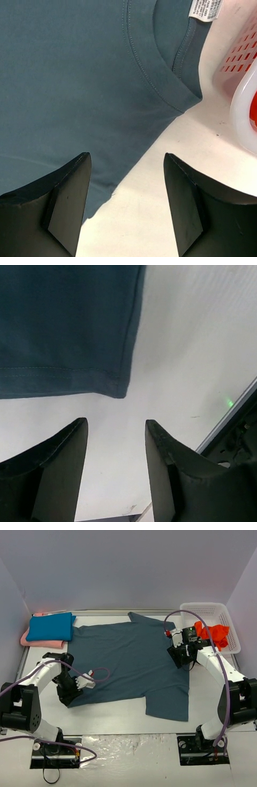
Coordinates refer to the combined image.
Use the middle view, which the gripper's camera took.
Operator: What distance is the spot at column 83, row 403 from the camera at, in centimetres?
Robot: 18.4
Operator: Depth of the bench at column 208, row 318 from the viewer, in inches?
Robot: 6.3
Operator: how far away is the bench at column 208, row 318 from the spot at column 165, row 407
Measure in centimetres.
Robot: 8.4
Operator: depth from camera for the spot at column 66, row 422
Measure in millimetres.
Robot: 194
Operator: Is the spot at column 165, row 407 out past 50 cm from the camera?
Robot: no
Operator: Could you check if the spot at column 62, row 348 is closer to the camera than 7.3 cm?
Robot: no
